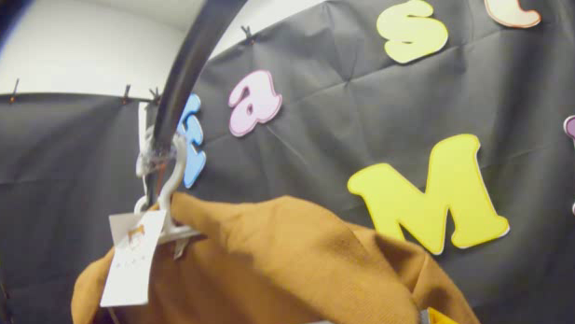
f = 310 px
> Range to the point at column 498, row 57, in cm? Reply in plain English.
The z-distance from the camera to the point at column 498, row 57 is 59.1 cm.
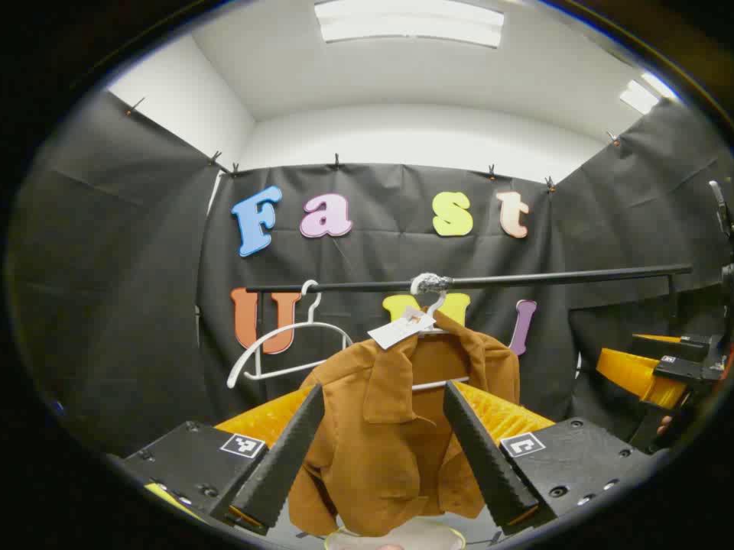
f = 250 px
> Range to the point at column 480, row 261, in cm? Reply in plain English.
The z-distance from the camera to the point at column 480, row 261 is 82.7 cm.
